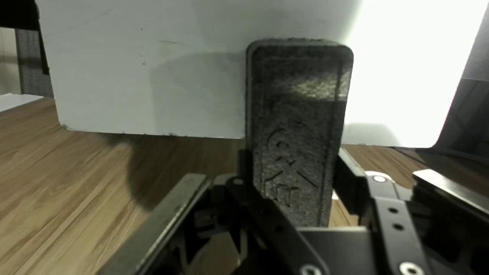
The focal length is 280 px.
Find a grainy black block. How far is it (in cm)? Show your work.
Position in the image: (298, 68)
Edges: (246, 130), (341, 134)
Size in pixels = √((341 - 246)² + (134 - 130)²) = 95 px
Physical size ≈ 5.2 cm
Distance = focal length × physical size / size in pixels = 280 × 5.2 / 95 = 15.3 cm
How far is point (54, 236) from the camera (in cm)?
46.9
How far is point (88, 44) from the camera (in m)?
0.20
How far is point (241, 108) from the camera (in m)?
0.21
